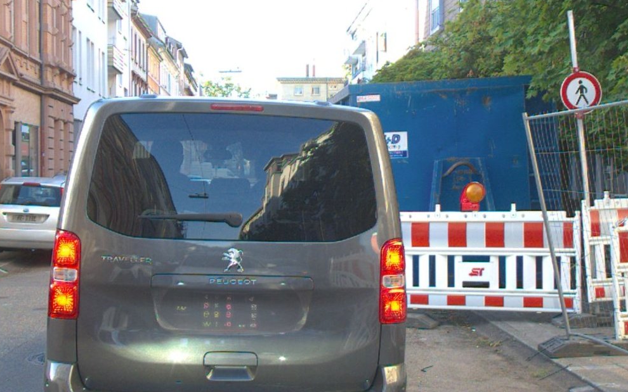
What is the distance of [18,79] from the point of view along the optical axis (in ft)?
94.4

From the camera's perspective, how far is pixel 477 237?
1070 centimetres

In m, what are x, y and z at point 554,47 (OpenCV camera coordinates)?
(3.02, -1.78, 12.82)

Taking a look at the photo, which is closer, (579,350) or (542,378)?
(542,378)

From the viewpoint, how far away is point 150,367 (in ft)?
15.9

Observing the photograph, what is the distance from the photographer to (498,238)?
10.6 m

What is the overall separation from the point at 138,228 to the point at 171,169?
0.33m

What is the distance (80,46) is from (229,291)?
38.3 metres

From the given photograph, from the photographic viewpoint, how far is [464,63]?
1931cm

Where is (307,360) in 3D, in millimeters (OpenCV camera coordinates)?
(-33, 757, 4958)

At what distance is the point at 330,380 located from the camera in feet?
16.4

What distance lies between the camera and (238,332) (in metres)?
4.93

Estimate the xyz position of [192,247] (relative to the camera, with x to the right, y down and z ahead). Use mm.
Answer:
(-577, 233, 4861)

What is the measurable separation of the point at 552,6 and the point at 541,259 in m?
2.93

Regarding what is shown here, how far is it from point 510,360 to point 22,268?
1116 centimetres

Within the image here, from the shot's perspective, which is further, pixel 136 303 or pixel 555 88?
pixel 555 88

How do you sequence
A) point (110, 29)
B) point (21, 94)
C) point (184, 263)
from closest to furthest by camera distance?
point (184, 263) < point (21, 94) < point (110, 29)

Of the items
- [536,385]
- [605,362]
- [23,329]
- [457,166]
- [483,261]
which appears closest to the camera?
[536,385]

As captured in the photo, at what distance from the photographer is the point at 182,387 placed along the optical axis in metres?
4.85

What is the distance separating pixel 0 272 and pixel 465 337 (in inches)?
369

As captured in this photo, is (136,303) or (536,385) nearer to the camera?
(136,303)

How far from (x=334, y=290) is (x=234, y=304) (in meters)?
0.49

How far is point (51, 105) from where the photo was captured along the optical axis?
33.8 m
